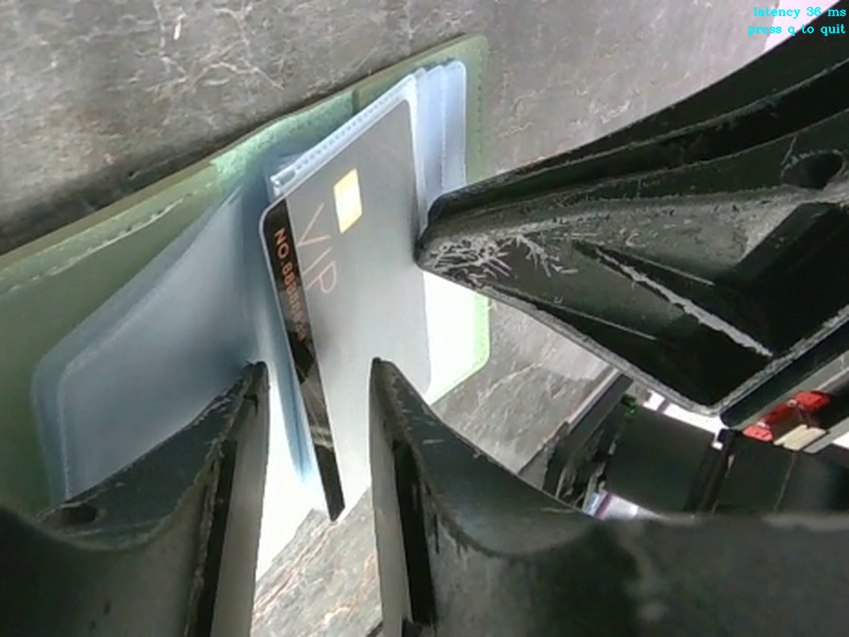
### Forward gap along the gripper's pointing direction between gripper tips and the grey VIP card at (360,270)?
2.9 centimeters

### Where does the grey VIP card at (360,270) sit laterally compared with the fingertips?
1.0 centimeters to the right

